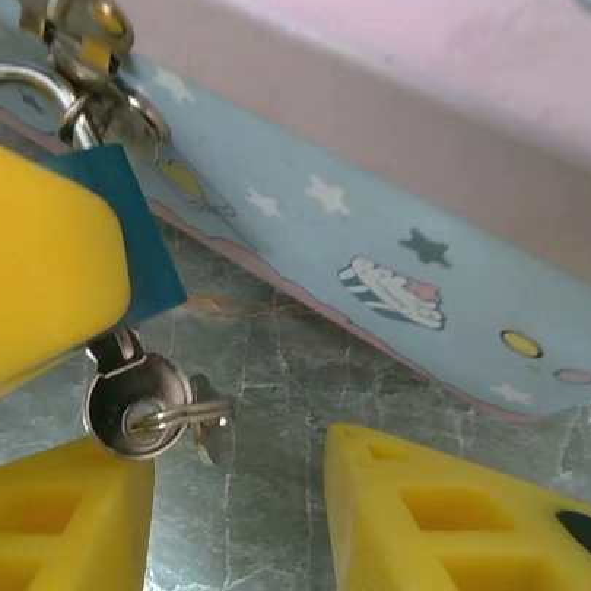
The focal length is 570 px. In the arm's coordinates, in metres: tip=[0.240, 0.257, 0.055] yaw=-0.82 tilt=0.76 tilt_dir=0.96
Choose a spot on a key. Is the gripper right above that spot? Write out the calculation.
Key: at (136, 407)
Where the gripper would land: (275, 437)
Gap right in the image ≈ -0.009 m
Gap up in the image ≈ 0.007 m
Image right, in the arm's axes = (cos(yaw), sin(yaw)) = (cos(-0.82), sin(-0.82)) = (0.682, -0.731)
Image up, in the arm's axes = (-sin(yaw), cos(yaw)) = (0.731, 0.682)
Move = gap right * image right + gap up * image up = -0.009 * (0.682, -0.731) + 0.007 * (0.731, 0.682) = (-0.001, 0.011) m
Goal = tip + move = (0.240, 0.257) + (-0.001, 0.011) = (0.239, 0.268) m
Length of the move = sqrt((-0.001)^2 + 0.011^2) = 0.011 m
Lined up (within 0.02 m)? 0.011 < 0.02, so yes
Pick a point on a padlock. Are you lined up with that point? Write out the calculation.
Padlock: at (136, 234)
Where the gripper would land: (275, 437)
Gap right in the image ≈ -0.007 m
Gap up in the image ≈ 0.029 m
Image right, in the arm's axes = (cos(yaw), sin(yaw)) = (cos(-0.82), sin(-0.82)) = (0.682, -0.731)
Image up, in the arm's axes = (-sin(yaw), cos(yaw)) = (0.731, 0.682)
Move = gap right * image right + gap up * image up = -0.007 * (0.682, -0.731) + 0.029 * (0.731, 0.682) = (0.016, 0.025) m
Goal = tip + move = (0.240, 0.257) + (0.016, 0.025) = (0.256, 0.282) m
Length of the move = sqrt(0.016^2 + 0.025^2) = 0.030 m
Lined up (within 0.02 m)? 0.030 >= 0.02, so no
